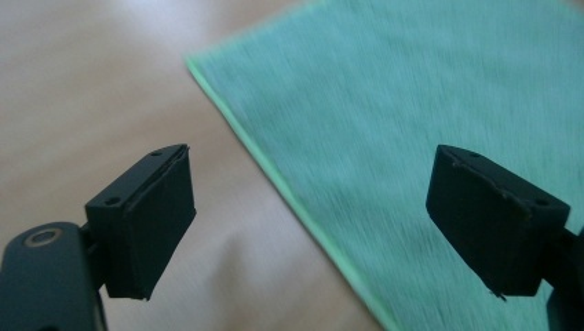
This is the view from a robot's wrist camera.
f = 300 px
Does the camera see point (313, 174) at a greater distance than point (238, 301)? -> yes
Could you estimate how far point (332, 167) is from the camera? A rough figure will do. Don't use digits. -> fifteen centimetres
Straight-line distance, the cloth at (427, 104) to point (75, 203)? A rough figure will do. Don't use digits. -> nineteen centimetres
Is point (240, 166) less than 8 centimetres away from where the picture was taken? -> no
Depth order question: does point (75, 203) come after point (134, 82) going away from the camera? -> no
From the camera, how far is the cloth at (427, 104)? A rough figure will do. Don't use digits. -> seventeen centimetres
